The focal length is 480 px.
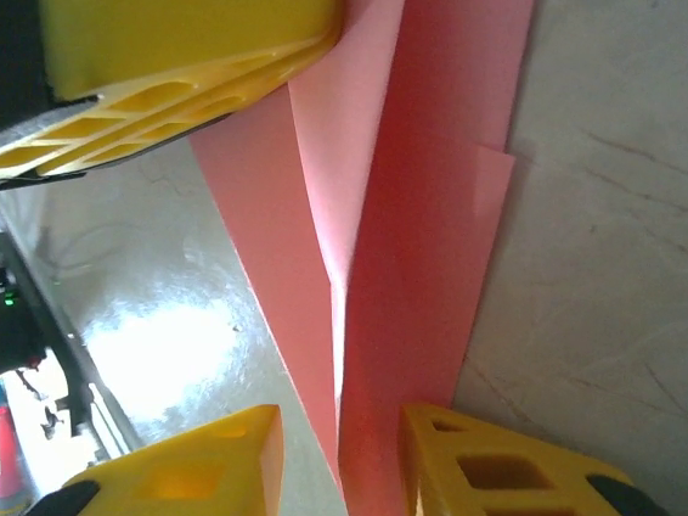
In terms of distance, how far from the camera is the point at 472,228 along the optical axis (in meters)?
0.077

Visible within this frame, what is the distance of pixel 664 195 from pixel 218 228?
11.0 centimetres

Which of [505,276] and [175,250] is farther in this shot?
[175,250]

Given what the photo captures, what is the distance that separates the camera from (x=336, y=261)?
9.7cm

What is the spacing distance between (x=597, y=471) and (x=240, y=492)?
0.157ft

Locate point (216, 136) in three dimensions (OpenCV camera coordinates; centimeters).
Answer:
(-3.5, -3.3, 12.9)

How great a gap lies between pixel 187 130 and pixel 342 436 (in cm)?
7.4

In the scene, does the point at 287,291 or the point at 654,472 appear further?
the point at 287,291

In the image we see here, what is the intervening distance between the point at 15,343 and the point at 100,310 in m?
0.162

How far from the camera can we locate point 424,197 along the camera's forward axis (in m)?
0.081

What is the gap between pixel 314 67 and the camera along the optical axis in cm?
8.5

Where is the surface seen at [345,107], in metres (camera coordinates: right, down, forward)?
(0.000, -0.027, 0.084)

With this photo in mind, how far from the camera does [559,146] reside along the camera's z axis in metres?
0.066

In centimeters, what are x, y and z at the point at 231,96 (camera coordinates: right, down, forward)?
(-2.1, -2.9, 8.6)

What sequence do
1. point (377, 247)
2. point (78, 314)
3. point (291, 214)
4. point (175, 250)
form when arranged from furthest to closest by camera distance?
point (78, 314)
point (175, 250)
point (291, 214)
point (377, 247)

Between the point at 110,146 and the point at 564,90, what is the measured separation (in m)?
0.071

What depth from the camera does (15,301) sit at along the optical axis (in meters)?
0.361

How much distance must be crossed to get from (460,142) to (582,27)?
22 millimetres

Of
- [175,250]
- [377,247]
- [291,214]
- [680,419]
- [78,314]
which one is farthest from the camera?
[78,314]

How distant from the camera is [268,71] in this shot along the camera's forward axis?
0.241 ft

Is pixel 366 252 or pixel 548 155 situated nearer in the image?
pixel 548 155

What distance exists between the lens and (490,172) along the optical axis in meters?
0.073

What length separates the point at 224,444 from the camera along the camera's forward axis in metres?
0.074
